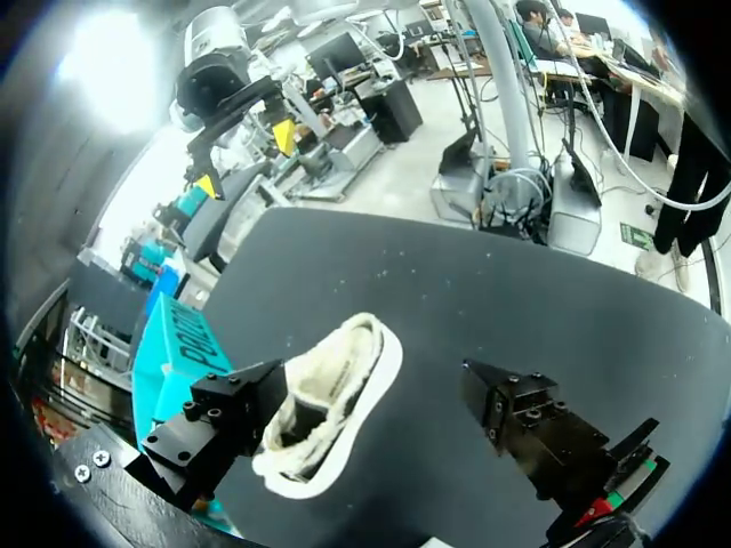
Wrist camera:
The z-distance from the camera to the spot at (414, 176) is 1.6 m.
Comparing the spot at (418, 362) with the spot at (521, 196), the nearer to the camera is the spot at (418, 362).
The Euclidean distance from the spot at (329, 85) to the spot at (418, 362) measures 2.5 m.
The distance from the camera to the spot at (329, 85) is 1.7 m.
